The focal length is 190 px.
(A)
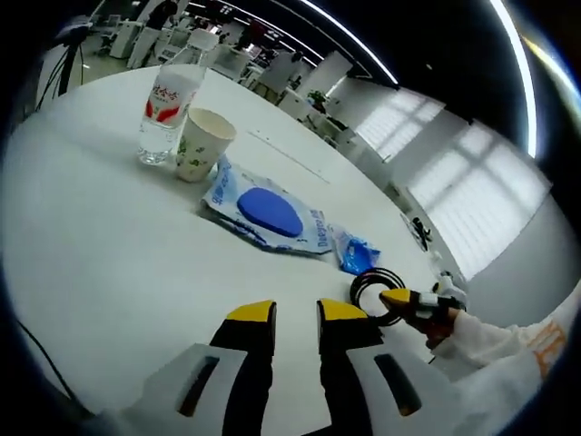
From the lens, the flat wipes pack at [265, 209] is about 10.9 inches away.
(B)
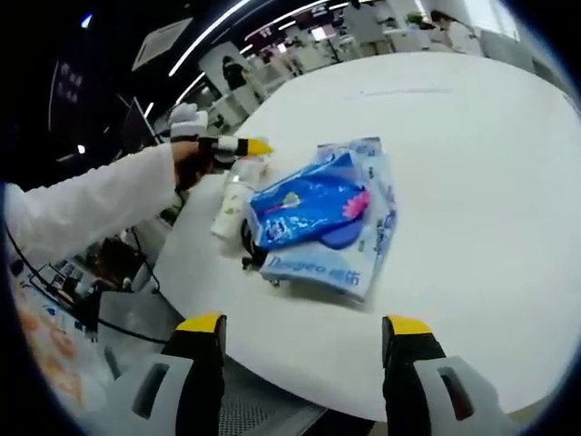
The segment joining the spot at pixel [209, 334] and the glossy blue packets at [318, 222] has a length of 5.8 inches.
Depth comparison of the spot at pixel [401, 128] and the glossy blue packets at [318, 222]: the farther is the spot at pixel [401, 128].
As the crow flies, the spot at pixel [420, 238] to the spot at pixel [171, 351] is 8.6 inches.
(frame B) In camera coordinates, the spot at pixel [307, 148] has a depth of 13.8 inches.
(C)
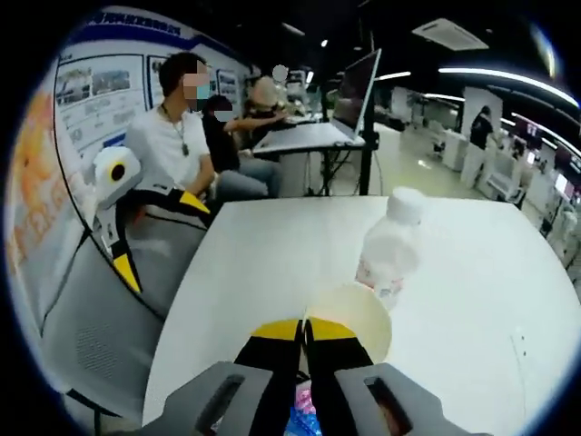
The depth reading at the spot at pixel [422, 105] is 130.2 inches.
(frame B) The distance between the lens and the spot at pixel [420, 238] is 6.6 inches.
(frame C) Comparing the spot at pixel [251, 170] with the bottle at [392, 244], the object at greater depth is the spot at pixel [251, 170].
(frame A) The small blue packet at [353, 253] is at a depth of 14.9 inches.
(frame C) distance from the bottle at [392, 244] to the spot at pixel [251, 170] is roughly 57.2 inches
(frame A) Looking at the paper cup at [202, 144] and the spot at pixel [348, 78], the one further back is the spot at pixel [348, 78].
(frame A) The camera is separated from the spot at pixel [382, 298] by 10.9 inches.
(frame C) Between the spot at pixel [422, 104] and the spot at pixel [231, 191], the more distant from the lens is the spot at pixel [422, 104].
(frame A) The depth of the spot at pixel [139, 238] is 5.5 inches.
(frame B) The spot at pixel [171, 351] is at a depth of 2.4 inches.
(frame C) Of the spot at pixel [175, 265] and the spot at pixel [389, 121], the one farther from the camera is the spot at pixel [389, 121].
